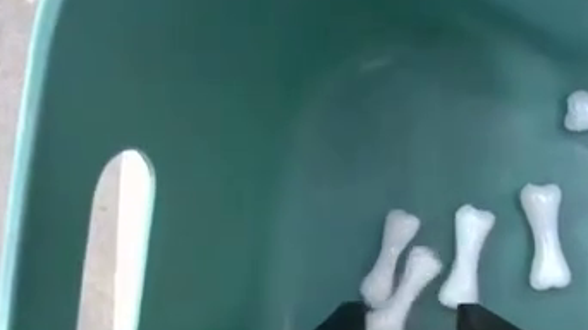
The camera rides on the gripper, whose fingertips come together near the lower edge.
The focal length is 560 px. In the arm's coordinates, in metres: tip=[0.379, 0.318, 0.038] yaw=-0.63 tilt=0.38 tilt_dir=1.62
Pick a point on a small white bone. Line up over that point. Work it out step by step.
Small white bone: at (401, 224)
Spot straight below the gripper: (433, 300)
Offset right in the image ≈ -0.008 m
Offset up in the image ≈ 0.019 m
Image right, in the arm's axes = (cos(yaw), sin(yaw)) = (cos(-0.63), sin(-0.63)) = (0.808, -0.589)
Image up, in the arm's axes = (-sin(yaw), cos(yaw)) = (0.589, 0.808)
Move = offset right × image right + offset up × image up = -0.008 × (0.808, -0.589) + 0.019 × (0.589, 0.808) = (0.005, 0.020) m
Goal = tip + move = (0.379, 0.318) + (0.005, 0.020) = (0.384, 0.338) m
Distance to move = √(0.005² + 0.020²) = 0.021 m
Lined up already (within 0.02 m)? 0.021 ≥ 0.02, so no
